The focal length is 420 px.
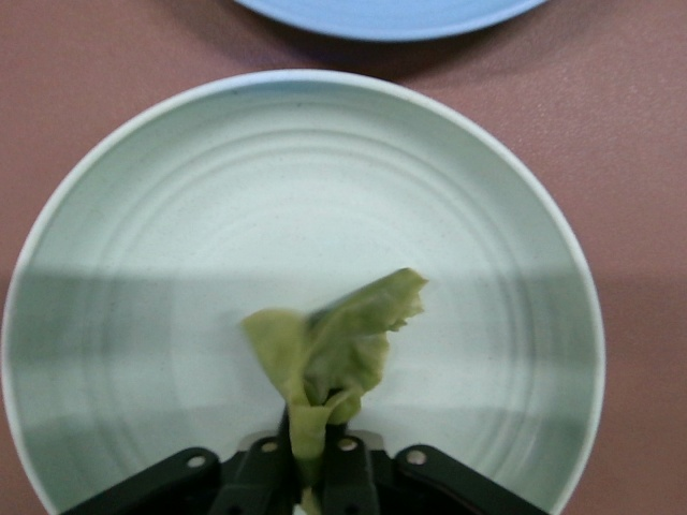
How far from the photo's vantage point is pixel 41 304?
12.9cm

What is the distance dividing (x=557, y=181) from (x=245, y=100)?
114 mm

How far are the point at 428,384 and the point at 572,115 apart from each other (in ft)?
0.366

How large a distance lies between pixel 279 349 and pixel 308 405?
2.2 centimetres

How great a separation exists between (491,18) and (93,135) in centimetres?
14.2

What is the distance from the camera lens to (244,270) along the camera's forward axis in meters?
0.150

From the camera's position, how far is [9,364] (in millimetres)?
125

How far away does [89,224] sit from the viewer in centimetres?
13.1

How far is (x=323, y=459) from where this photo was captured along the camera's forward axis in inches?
4.74

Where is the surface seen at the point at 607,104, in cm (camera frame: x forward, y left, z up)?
(15.0, -9.5, 5.6)

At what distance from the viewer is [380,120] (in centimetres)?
13.2

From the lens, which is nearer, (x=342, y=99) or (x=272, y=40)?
(x=342, y=99)

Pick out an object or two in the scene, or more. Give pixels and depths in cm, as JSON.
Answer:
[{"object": "mint green plate", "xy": [162, 215], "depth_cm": 13.9}, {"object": "lettuce", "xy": [338, 346], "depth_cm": 14.2}]

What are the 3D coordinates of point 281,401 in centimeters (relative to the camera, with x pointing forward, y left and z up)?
(15.5, 2.4, -5.3)

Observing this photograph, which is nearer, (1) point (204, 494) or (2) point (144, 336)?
(1) point (204, 494)

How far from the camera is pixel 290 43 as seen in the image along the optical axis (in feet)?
0.481

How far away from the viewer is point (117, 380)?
0.144m
